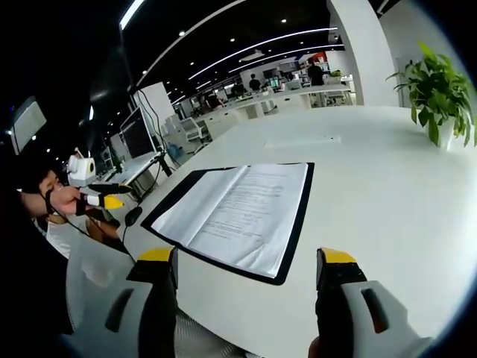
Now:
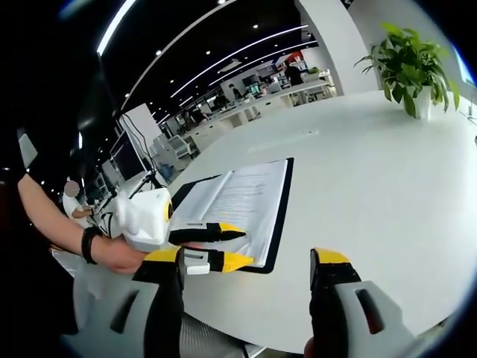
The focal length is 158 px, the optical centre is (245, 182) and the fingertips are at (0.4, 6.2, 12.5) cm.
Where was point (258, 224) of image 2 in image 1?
[273, 229]
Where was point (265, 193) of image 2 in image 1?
[282, 196]
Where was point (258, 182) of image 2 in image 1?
[275, 183]
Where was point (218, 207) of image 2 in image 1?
[230, 204]
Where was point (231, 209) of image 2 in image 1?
[244, 208]
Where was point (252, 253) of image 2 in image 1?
[264, 259]
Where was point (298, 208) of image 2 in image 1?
[317, 217]
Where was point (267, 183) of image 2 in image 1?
[285, 185]
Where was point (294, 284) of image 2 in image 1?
[304, 299]
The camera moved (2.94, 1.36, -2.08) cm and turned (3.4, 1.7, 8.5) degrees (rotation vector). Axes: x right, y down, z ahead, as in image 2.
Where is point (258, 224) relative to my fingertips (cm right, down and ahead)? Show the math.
In image 1: (273, 229)
Lens distortion: too large to triangulate
Estimated depth ≈ 27.0 cm
Right of the camera = (x - centre x) · depth / focal length = (258 - 245) · 27.0 / 158 = 2.2 cm
Down from the camera = (y - centre y) · depth / focal length = (224 - 182) · 27.0 / 158 = 7.2 cm
From the fingertips = (right, down, depth) - fingertips = (2.2, 7.2, 27.0) - (0.4, 6.2, 12.5) = (1.8, 1.0, 14.5) cm
If I closed now, would that point be between the fingertips? no
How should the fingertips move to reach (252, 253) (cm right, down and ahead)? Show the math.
In image 1: (264, 259)
Lens distortion: too large to triangulate
Estimated depth ≈ 22.5 cm
Right of the camera ≈ 1.1 cm
Down from the camera ≈ 10.8 cm
From the fingertips = (right, down, depth) - fingertips = (1.1, 10.8, 22.5) - (0.4, 6.2, 12.5) = (0.7, 4.6, 10.0) cm
If I closed now, would that point be between the fingertips? no
